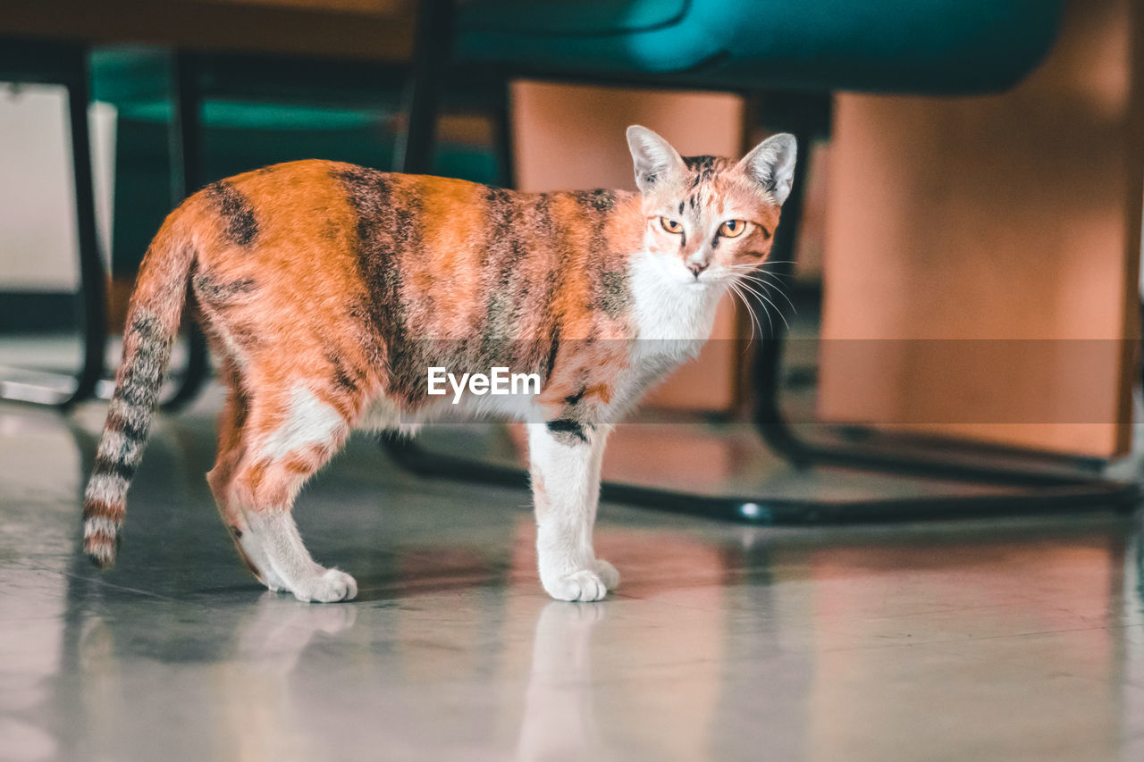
- the calico cat at column 421, row 304 depth (from camera): 1.28m.
- the black furniture leg at column 179, row 190 depth (from camera): 2.15m.
